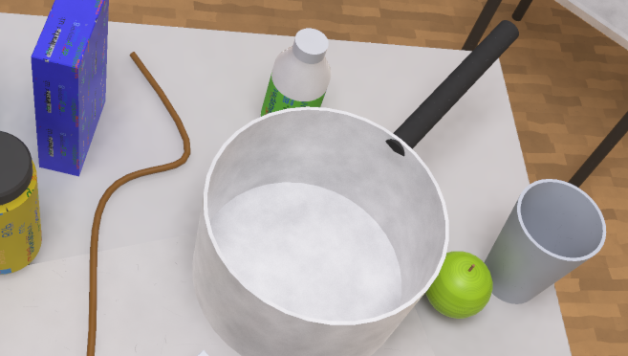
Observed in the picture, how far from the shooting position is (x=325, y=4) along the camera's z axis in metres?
2.296

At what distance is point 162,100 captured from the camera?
86.9 cm

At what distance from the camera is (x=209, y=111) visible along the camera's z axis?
88.1cm

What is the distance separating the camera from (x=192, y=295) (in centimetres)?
76.9

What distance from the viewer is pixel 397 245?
82.6cm

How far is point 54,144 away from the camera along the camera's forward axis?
77.3 centimetres

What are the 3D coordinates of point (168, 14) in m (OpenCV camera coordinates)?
(-0.352, -0.394, 2.164)

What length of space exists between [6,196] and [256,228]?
24.2 centimetres

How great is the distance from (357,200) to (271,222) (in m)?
0.086

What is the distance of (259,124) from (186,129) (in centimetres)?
14.0

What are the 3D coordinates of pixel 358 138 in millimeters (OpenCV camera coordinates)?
(39, -35, 785)

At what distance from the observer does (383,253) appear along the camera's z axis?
82.9 centimetres

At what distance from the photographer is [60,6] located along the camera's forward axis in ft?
2.335

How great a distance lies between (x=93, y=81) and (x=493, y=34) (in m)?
0.361
